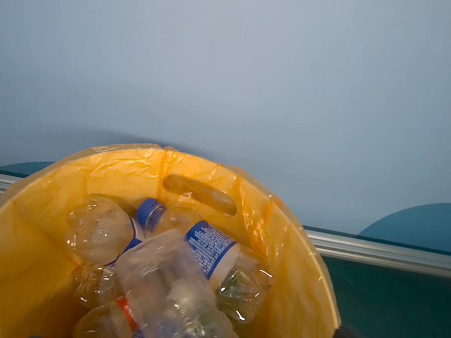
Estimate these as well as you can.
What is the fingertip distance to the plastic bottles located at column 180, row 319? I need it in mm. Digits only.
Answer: 126
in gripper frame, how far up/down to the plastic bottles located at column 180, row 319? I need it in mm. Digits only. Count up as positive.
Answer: -97
